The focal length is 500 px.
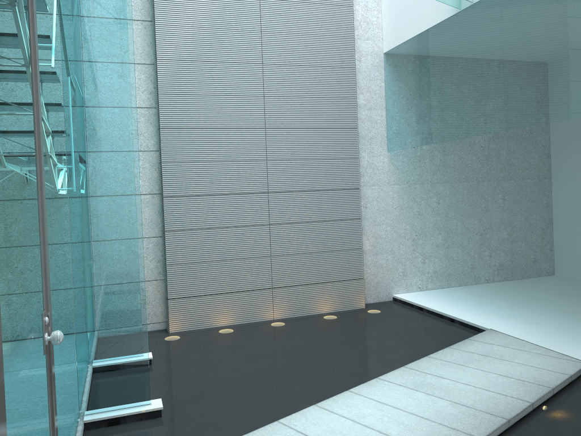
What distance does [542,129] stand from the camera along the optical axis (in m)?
6.21

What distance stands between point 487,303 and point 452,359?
1.76m

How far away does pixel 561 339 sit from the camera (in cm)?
374

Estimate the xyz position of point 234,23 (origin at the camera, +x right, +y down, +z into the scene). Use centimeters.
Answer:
(-53, -168, 477)

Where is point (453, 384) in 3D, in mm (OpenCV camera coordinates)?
(962, 1089, 2976)

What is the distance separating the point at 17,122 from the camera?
1433mm

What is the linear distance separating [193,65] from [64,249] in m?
2.67

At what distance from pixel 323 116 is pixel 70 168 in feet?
9.36

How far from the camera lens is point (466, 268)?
230 inches

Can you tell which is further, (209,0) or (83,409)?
(209,0)

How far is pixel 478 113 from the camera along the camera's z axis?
411cm

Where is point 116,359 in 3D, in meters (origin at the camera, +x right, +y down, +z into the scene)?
(-0.98, 0.89, 2.81)

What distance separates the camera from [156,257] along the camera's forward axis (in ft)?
15.5

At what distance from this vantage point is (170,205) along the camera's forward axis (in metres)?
4.58

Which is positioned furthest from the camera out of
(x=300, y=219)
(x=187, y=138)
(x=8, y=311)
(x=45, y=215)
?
(x=300, y=219)

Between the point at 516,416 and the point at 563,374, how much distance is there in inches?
28.3

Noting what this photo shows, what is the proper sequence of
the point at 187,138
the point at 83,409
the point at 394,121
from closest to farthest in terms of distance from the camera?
1. the point at 83,409
2. the point at 187,138
3. the point at 394,121

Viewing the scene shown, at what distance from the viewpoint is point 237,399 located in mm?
3042

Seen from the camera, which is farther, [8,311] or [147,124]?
[147,124]

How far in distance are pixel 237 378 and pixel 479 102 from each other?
9.32ft

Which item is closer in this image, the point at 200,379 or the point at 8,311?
the point at 8,311

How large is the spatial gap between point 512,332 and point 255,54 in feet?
10.9

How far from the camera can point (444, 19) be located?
4.46 meters
